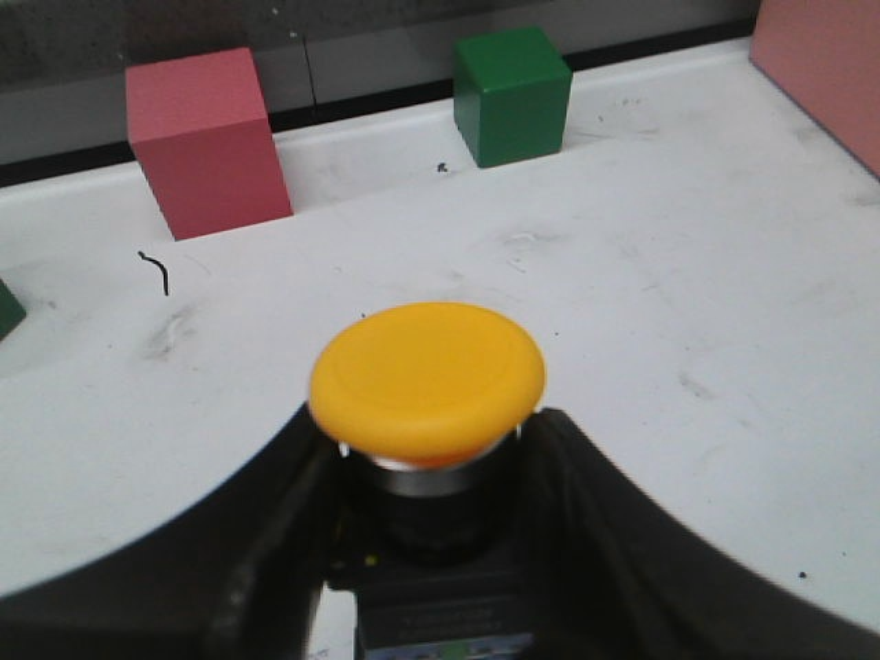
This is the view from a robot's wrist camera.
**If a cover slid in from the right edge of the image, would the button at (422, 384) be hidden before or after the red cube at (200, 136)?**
Before.

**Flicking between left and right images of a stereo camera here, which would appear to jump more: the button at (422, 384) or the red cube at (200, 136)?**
The button.

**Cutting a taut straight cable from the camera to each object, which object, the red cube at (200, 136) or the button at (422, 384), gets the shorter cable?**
The button.

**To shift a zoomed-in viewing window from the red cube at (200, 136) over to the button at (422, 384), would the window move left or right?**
Right.

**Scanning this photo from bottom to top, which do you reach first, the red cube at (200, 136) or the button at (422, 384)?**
The button.

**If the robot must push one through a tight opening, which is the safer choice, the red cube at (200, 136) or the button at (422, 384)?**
The button.

